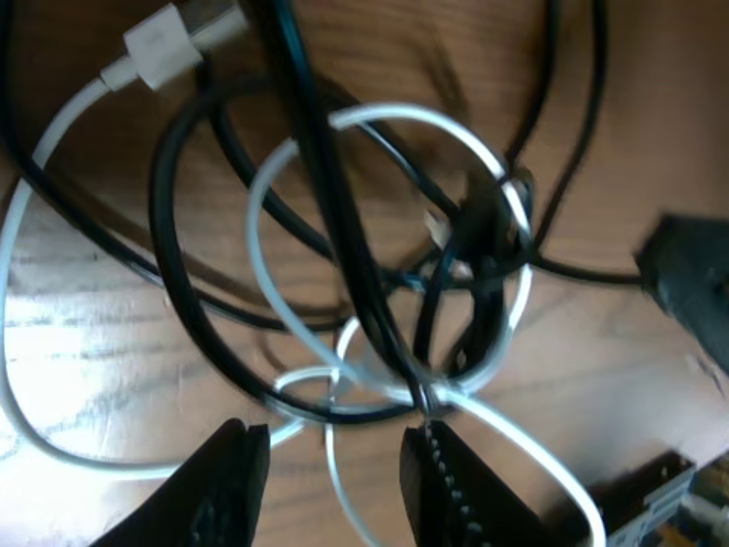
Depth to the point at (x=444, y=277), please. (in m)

about 0.158 m

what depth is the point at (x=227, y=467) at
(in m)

about 0.075 m

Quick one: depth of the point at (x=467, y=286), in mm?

about 158 mm

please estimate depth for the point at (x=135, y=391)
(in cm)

about 14.3 cm

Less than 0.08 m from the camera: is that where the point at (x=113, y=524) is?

no

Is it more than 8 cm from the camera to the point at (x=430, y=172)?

yes

